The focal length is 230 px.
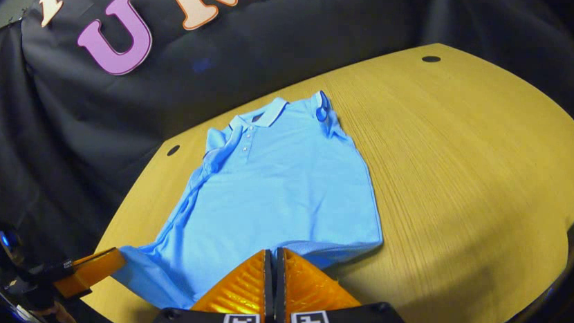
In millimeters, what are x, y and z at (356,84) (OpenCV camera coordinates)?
(174, -213, 497)

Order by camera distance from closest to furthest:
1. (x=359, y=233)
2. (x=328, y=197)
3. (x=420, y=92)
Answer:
(x=359, y=233), (x=328, y=197), (x=420, y=92)

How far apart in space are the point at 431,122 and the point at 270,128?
32.7 cm

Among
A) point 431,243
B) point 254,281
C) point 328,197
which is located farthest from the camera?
point 328,197

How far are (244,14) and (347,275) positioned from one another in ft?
2.23

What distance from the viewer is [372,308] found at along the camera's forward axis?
0.214 ft

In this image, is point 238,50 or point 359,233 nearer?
point 359,233

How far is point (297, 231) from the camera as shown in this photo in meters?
0.26

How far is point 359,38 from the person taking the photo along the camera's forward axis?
21.41 inches

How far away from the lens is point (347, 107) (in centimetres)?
43.4

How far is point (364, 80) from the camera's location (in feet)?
1.64

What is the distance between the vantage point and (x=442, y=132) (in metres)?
0.27

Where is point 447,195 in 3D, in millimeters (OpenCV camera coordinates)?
(187, 45, 205)

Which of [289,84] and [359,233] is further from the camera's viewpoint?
[289,84]

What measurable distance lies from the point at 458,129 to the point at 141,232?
2.096 feet

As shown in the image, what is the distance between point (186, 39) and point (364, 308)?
0.72 m

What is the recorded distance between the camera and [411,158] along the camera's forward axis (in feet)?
0.88

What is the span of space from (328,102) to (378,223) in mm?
341

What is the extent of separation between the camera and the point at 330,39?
0.55 meters

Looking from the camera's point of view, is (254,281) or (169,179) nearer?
(254,281)

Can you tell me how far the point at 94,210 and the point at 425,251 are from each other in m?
1.24

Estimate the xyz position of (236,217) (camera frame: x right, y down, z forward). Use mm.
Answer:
(-74, 94, 311)

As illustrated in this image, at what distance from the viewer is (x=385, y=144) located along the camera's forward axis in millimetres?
311
